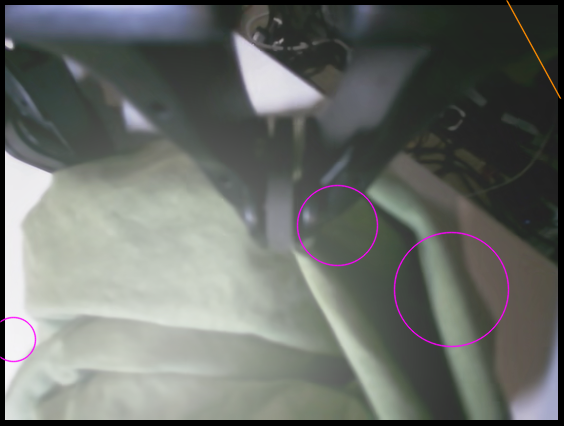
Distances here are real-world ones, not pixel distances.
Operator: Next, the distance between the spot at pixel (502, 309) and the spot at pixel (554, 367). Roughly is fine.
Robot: Around 4 cm.
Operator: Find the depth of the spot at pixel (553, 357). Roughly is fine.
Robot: 15 cm or so.
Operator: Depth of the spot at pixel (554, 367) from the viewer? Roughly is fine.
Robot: The depth is 15 cm.
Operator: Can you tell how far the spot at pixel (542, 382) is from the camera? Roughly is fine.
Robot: 15 cm.
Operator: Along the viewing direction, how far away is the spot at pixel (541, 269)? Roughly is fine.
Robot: Close to 14 cm.
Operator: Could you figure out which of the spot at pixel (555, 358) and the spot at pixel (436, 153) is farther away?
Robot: The spot at pixel (436, 153) is further away.
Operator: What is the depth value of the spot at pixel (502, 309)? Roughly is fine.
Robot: Around 15 cm.
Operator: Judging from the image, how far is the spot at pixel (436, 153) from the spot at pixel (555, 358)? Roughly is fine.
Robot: Looks like 69 cm.
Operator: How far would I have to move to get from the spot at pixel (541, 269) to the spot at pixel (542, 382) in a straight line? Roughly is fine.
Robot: Roughly 6 cm in a straight line.
